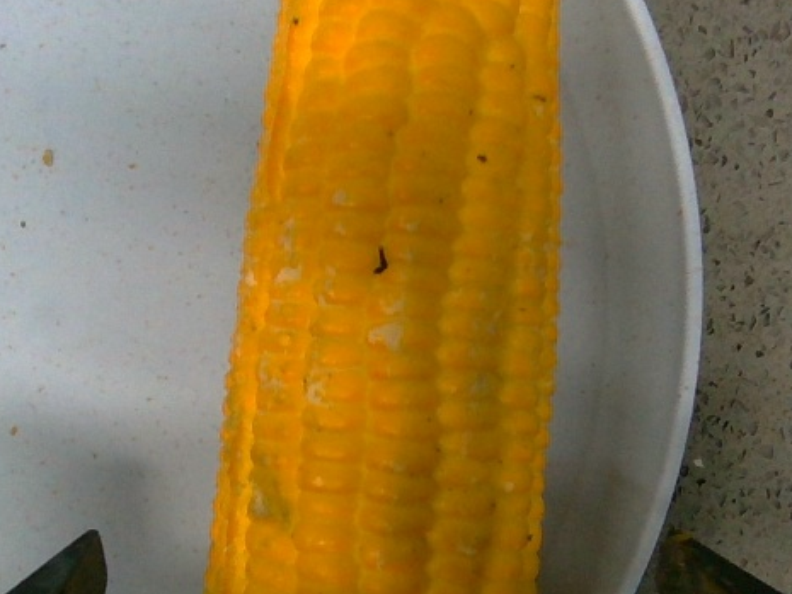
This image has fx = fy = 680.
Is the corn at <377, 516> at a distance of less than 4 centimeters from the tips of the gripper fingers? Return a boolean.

True

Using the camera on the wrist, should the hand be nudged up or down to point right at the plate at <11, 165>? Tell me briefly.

Needs to go up.

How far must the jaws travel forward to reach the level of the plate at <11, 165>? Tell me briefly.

The plate at <11, 165>: 5.5 centimeters.

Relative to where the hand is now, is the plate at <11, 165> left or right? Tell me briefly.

I'd say left.

